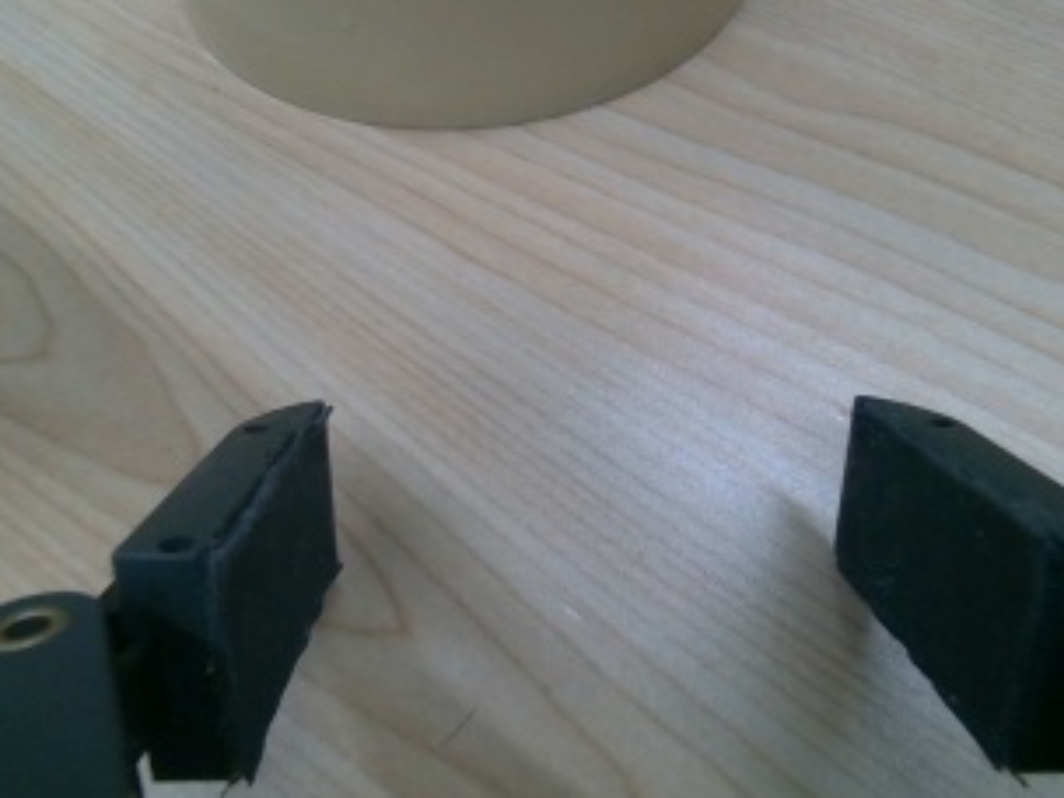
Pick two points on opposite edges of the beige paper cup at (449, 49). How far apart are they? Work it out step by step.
Physical size ~ 9.5 cm
Opposite edges: (211, 49), (694, 49)
Size in the image = 694 - 211 = 483 px
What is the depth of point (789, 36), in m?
0.155
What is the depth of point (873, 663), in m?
0.098
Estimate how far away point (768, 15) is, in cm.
15.8
